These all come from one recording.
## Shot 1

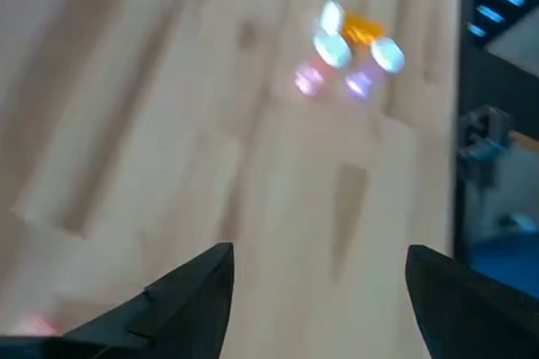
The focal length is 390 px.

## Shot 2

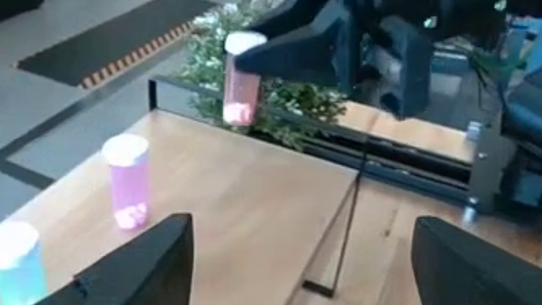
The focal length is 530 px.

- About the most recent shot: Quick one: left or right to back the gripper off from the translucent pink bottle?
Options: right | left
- right
